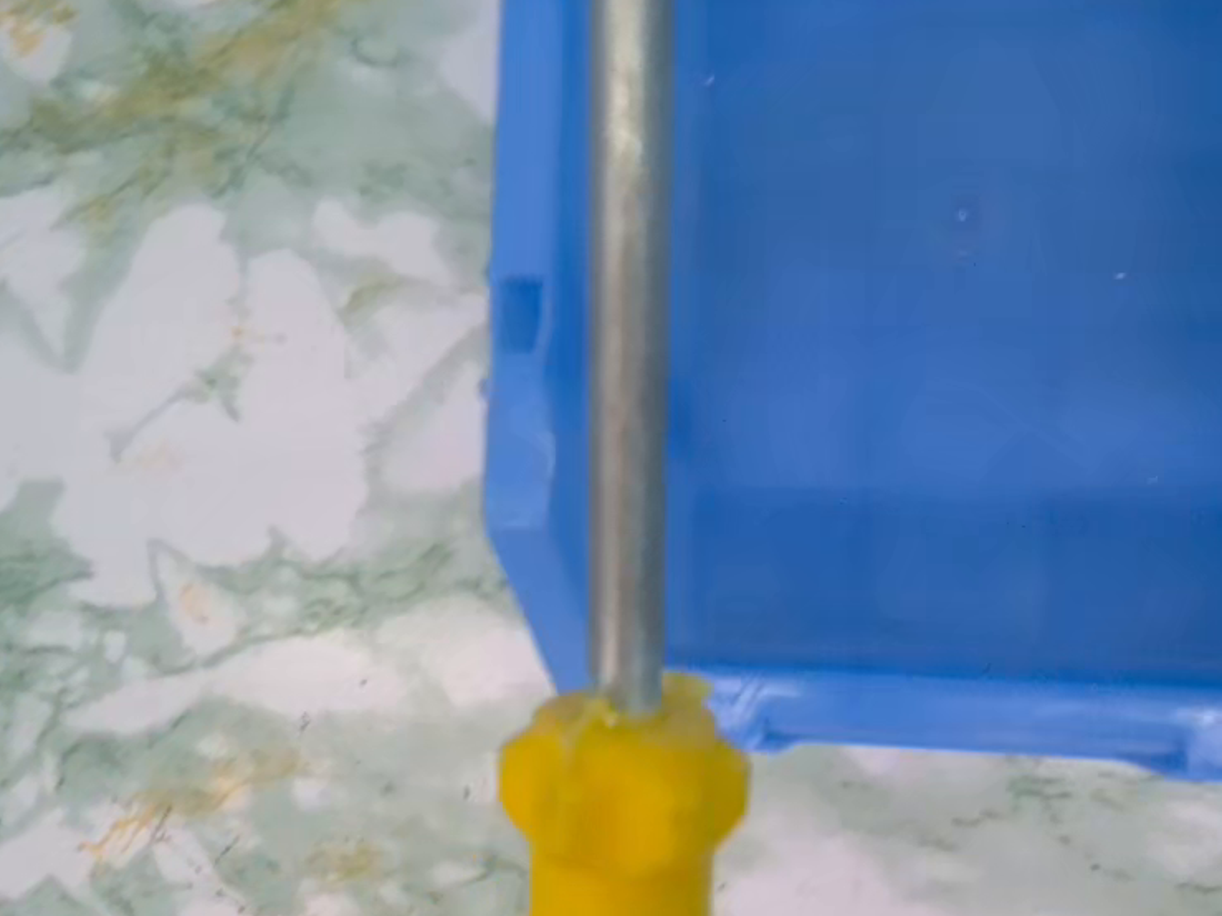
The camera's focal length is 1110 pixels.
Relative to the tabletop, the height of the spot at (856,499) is 0.00 m.
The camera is 0.27 m above the tabletop.
